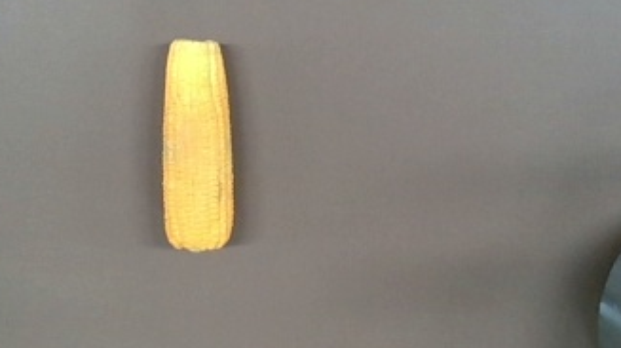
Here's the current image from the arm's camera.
The longest visible dimension of the corn is 149 mm.
